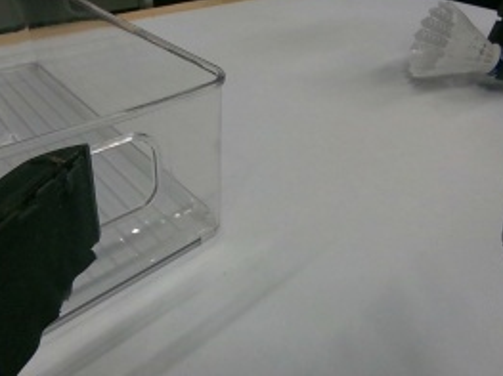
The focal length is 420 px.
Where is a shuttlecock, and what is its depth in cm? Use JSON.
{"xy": [452, 48], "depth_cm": 32.7}
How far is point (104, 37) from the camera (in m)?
0.22
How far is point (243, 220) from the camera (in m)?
0.20
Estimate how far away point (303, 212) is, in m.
0.21
